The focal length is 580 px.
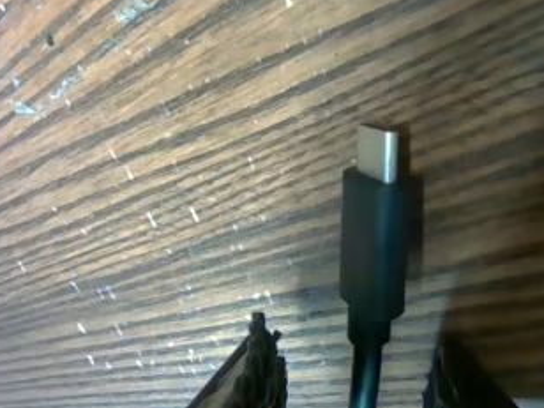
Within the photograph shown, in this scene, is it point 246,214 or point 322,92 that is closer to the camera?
point 322,92

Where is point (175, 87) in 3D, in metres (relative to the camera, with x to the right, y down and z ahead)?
(-0.016, -0.020, 0.103)

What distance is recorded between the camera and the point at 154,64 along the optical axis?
0.338 ft

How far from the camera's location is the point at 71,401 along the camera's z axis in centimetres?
18.4

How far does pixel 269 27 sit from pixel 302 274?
44mm

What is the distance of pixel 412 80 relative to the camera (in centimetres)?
7.6

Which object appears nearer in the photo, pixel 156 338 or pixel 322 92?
pixel 322 92

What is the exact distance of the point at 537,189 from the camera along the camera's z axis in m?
0.073

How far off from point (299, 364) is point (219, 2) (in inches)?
2.77

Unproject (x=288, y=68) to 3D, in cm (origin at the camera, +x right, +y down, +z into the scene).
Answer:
(0.3, -2.1, 8.7)

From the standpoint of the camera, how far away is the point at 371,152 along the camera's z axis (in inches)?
3.25

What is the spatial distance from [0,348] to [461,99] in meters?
0.172

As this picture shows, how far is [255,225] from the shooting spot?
0.107 m

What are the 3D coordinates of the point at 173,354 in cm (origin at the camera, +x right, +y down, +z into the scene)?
(-2.2, 3.4, 14.1)

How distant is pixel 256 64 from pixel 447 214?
3.7 centimetres

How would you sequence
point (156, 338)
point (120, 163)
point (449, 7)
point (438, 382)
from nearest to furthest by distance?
point (449, 7) → point (438, 382) → point (120, 163) → point (156, 338)

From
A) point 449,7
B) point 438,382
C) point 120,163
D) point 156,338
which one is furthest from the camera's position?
point 156,338

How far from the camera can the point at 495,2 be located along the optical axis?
0.213 feet

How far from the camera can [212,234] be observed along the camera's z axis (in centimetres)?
11.4

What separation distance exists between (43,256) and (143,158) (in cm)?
5.4

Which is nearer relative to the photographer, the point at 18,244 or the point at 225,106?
the point at 225,106

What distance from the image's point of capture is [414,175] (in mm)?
83

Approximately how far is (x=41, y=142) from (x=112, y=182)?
2.1 centimetres
